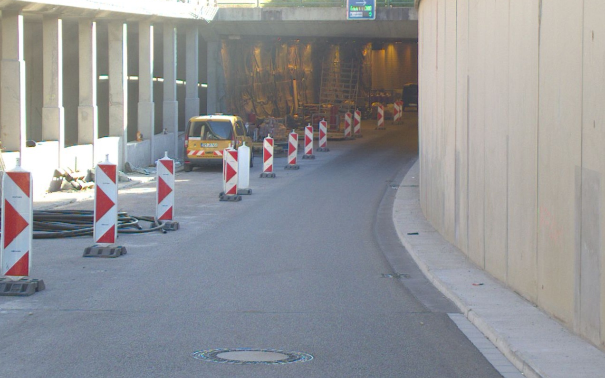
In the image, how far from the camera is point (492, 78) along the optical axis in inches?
731

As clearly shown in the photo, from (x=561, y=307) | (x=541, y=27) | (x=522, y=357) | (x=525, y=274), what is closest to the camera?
(x=522, y=357)

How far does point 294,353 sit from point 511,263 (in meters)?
5.37

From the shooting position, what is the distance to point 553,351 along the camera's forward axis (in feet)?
37.4

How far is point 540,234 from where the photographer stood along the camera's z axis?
14615 millimetres

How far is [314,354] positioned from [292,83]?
66909mm

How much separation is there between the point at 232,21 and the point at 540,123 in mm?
48914

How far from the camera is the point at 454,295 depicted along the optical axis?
1635 cm

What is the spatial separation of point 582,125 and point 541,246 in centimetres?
228

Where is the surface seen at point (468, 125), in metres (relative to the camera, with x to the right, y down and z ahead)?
(2.25, -0.86, 22.09)

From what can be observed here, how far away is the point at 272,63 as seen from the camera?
7312 cm

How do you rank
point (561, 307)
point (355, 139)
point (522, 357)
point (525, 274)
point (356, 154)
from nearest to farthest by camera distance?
point (522, 357) → point (561, 307) → point (525, 274) → point (356, 154) → point (355, 139)

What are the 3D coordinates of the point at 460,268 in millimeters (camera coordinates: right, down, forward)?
(1802, 903, 18669)

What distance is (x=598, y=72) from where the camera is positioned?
1179cm

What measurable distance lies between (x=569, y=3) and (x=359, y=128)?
58.5 meters

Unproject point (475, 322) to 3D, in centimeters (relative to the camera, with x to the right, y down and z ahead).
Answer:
(146, 112, 1379)

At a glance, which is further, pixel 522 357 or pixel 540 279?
pixel 540 279

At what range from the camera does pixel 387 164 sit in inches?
2204

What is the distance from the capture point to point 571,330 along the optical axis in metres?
12.5

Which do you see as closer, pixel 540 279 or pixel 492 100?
pixel 540 279

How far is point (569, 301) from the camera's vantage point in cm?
1302

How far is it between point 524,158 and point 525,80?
743 millimetres

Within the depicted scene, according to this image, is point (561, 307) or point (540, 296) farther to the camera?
point (540, 296)
